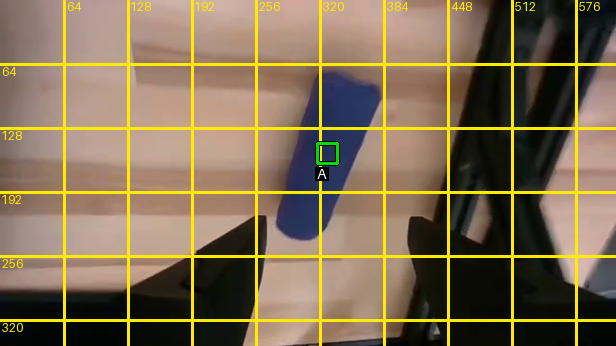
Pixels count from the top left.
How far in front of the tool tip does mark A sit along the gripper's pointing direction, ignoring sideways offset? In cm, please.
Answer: 8.2 cm
